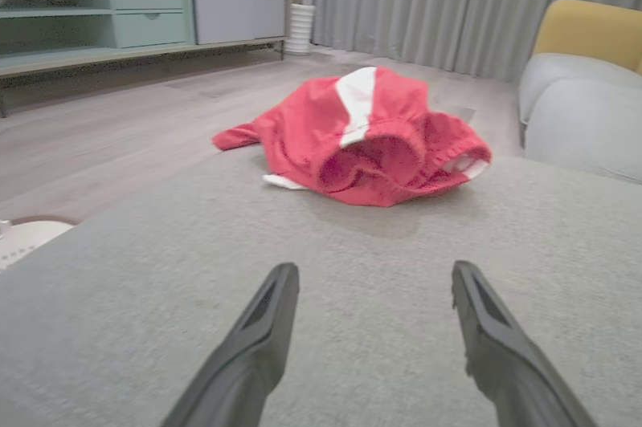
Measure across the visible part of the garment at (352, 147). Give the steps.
Real size ≈ 11.1 cm
Edges: (337, 77), (365, 205)
Size in pixels = √((365 − 337)² + (205 − 77)²) = 131 px
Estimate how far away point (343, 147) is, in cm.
28.9
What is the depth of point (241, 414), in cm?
6.9
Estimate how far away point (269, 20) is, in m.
2.62
